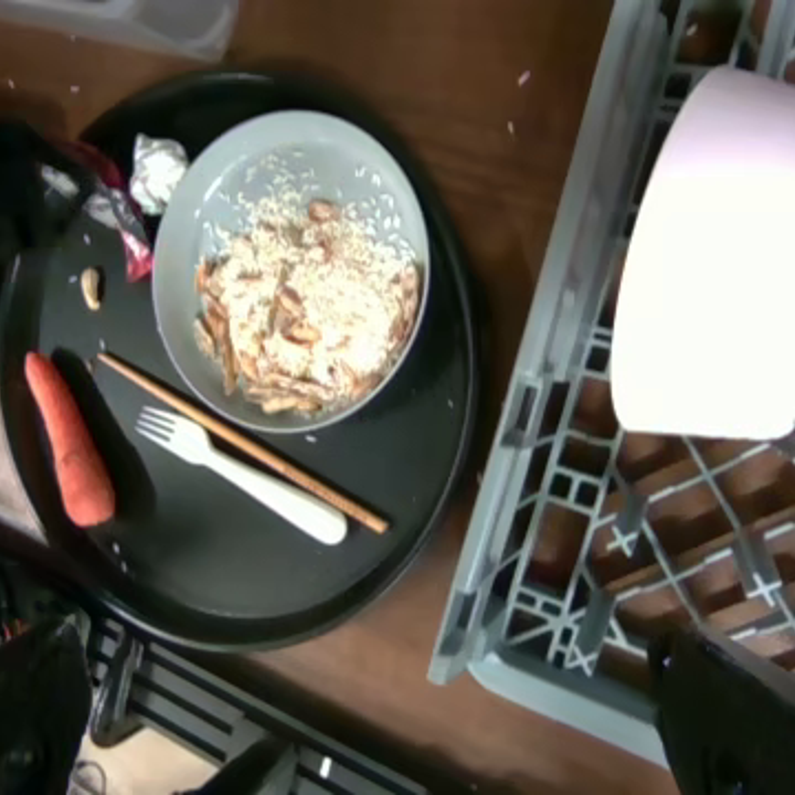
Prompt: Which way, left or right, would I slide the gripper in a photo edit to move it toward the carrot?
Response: Left

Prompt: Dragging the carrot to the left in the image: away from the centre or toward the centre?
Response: Away from the centre

